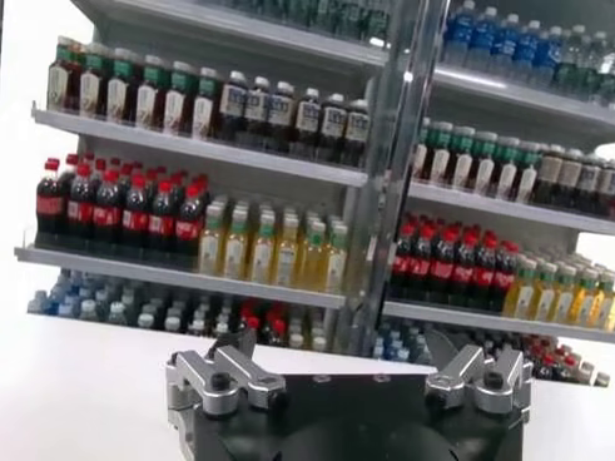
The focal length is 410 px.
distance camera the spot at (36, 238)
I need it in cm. approx. 111.8 cm
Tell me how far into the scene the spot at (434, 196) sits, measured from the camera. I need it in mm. approx. 1220 mm
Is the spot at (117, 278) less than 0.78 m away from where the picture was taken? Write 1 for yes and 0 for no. 0
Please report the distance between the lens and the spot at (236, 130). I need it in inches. approx. 46.0 in
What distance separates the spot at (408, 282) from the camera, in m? approx. 1.255 m
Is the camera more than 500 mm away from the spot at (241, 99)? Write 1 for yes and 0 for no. 1
